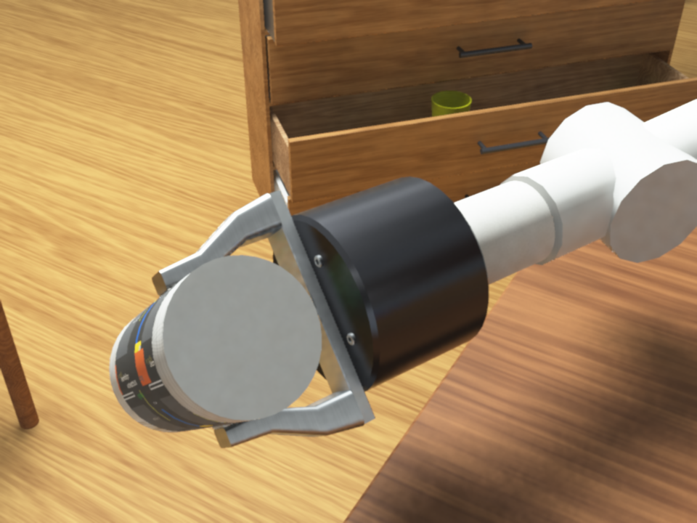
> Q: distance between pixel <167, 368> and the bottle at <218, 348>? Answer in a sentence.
I'd say 1.7 centimetres.
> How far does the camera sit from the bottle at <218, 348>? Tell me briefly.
About 26.2 centimetres from the camera.
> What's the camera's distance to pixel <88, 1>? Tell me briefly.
Somewhere near 267.3 centimetres.
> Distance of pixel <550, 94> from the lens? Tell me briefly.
Roughly 176.6 centimetres from the viewpoint.
